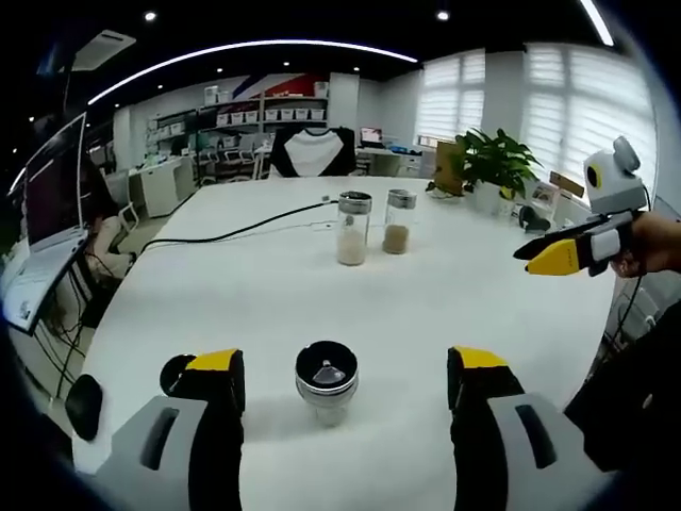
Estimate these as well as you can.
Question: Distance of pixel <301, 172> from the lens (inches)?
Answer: 43.8 in

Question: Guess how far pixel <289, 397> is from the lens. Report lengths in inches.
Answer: 7.4 in

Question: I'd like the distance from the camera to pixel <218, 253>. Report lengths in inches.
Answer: 15.8 in

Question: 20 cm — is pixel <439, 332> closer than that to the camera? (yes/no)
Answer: No

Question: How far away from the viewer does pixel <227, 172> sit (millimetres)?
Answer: 3672 mm

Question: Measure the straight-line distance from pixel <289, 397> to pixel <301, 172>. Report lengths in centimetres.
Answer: 110.2 cm

